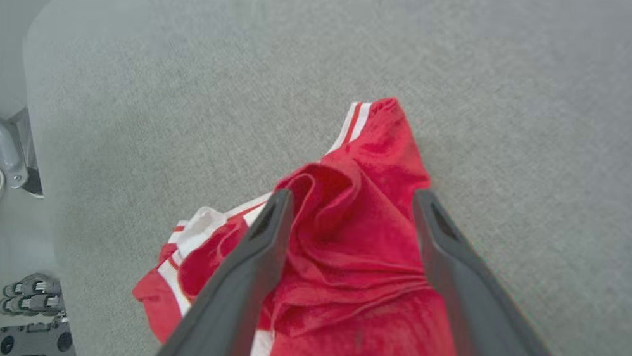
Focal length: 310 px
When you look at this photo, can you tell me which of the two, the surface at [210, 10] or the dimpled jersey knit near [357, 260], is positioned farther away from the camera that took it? The surface at [210, 10].
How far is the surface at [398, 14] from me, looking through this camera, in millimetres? Its depth is about 245 millimetres.
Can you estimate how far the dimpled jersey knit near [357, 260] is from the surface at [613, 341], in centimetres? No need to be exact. I'd say 13 centimetres.
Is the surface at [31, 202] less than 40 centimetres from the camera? no
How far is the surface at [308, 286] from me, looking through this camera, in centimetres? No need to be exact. Roughly 13 centimetres.
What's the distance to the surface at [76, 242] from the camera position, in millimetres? The depth is 248 millimetres.
